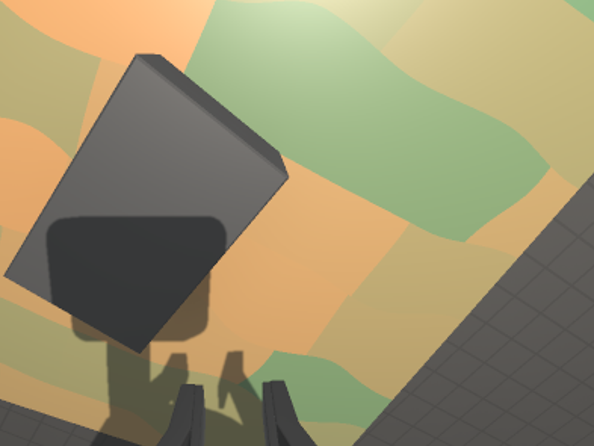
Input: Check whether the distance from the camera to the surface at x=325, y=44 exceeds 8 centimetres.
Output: Yes
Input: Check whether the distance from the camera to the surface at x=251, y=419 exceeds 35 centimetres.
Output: No
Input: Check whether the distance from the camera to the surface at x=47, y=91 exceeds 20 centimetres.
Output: No
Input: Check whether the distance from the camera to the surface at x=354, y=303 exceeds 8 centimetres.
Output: Yes
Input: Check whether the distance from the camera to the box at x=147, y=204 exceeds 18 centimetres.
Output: No
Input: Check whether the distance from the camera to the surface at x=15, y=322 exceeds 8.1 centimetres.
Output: Yes
